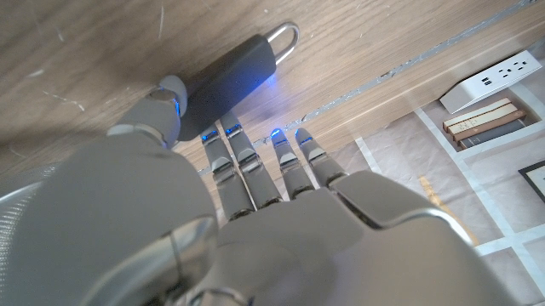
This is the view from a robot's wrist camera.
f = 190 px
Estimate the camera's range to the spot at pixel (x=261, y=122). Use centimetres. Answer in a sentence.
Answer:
The spot at pixel (x=261, y=122) has a depth from the camera of 21.7 cm.
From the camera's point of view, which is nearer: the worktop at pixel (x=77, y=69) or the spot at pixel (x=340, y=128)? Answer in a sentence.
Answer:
In the comparison between the worktop at pixel (x=77, y=69) and the spot at pixel (x=340, y=128), the closer to the camera is the worktop at pixel (x=77, y=69).
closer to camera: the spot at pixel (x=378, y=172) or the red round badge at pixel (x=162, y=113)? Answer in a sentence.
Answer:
I can't see the red round badge here.
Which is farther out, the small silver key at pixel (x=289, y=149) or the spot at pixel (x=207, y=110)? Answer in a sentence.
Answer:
This photo doesn't show any small silver key.
